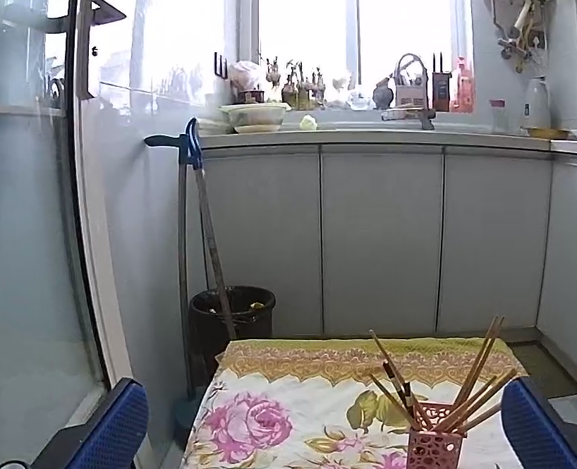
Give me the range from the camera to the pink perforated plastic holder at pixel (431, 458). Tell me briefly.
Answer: Somewhere near 0.48 metres.
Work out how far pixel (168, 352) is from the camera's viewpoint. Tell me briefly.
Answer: 1.10 metres from the camera.
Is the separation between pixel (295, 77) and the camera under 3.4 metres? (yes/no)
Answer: Yes.
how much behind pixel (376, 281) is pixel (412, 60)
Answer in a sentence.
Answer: Depth difference is 0.35 metres.
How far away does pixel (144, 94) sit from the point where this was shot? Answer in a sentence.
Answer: I'd estimate 0.99 metres.
